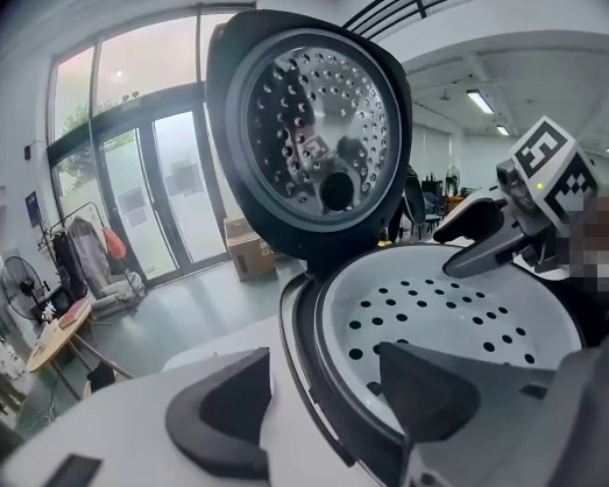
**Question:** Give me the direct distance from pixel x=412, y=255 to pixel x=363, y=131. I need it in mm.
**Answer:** 138 mm

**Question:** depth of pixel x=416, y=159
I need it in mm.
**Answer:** 3639 mm

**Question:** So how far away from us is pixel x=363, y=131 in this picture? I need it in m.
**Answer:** 0.147 m

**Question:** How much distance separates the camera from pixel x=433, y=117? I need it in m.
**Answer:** 3.402 m

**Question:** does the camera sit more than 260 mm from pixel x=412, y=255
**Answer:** No

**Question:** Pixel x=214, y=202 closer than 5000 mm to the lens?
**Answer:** Yes

